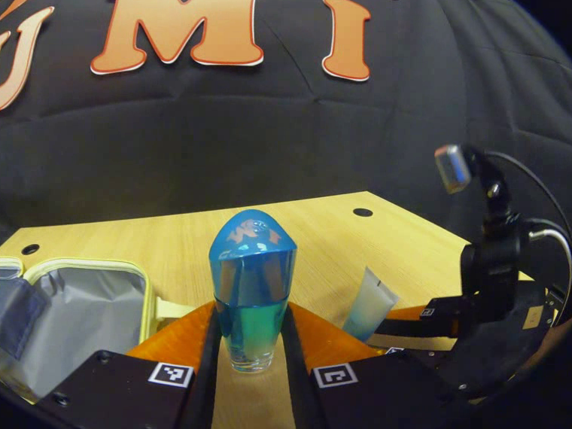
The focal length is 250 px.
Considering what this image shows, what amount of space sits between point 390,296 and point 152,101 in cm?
57.2

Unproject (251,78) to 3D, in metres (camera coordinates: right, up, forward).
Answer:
(-0.071, 0.355, 0.471)

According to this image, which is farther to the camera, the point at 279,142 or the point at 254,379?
the point at 279,142

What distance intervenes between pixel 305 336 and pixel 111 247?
0.503 metres

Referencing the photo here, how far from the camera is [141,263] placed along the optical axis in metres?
0.396

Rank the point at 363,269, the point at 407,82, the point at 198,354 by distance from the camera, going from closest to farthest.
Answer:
1. the point at 198,354
2. the point at 363,269
3. the point at 407,82

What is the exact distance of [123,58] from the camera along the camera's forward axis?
32.2 centimetres

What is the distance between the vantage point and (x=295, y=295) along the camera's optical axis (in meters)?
0.352

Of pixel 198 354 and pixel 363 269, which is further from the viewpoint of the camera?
pixel 363 269

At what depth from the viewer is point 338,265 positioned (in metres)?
0.430

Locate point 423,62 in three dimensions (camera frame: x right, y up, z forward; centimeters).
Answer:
(54.5, 61.1, 61.7)

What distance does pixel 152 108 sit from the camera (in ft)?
1.391

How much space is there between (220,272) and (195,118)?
504 millimetres

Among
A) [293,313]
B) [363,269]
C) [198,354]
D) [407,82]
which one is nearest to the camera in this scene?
[198,354]

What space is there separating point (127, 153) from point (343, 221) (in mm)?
562

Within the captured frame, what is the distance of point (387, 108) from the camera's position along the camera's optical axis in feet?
2.197

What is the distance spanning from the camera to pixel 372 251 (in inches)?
18.73

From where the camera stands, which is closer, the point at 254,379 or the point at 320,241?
the point at 254,379

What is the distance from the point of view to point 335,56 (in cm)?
50.9

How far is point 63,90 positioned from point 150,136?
10.68 inches

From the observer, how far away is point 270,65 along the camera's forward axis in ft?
1.535

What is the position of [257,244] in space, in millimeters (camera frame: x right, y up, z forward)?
(-12, -14, 97)

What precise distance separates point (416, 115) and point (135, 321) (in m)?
1.023
